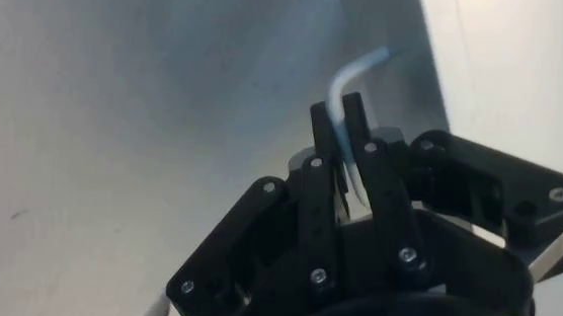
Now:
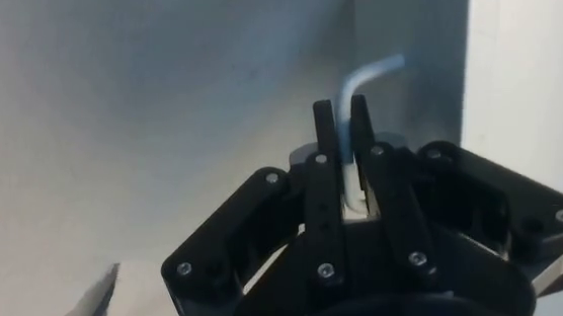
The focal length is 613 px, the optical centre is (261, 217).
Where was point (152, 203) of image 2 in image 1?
[194, 223]
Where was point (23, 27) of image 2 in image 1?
[48, 73]
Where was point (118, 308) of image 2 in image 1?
out of view
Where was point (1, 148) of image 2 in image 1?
[45, 185]
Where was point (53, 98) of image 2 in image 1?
[85, 135]
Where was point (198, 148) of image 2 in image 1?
[231, 166]
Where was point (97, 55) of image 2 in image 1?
[119, 89]
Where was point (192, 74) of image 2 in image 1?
[214, 95]
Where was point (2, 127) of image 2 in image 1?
[43, 166]
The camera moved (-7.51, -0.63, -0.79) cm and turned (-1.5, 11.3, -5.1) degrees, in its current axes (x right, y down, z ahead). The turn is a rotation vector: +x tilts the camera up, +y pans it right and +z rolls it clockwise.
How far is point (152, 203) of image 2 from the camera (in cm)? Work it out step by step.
In image 1: (194, 223)
Lens distortion: small
Corrected for the turn = (194, 223) rotated by (1.5, -11.3, 5.1) degrees = (68, 195)
Parallax in x = 68 - 152 = -84 px
Pixels from centre = 68 - 261 = -193 px
Depth = (focal length · move right - pixels from centre · move ahead) / parallax = (613 · (-7.51) - (-193) · (-0.79)) / (-84) = (-4603.63 - 152.47) / (-84) = -4756.1 / (-84) = 56.6 cm
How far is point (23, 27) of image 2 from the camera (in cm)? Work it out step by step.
In image 1: (48, 73)
Lens distortion: small
Corrected for the turn = (48, 73) rotated by (1.5, -11.3, 5.1) degrees = (-85, 16)
Parallax in x = -85 - 23 = -108 px
Pixels from centre = -85 - 261 = -346 px
Depth = (focal length · move right - pixels from centre · move ahead) / parallax = (613 · (-7.51) - (-346) · (-0.79)) / (-108) = (-4603.63 - 273.34) / (-108) = -4876.97 / (-108) = 45.2 cm
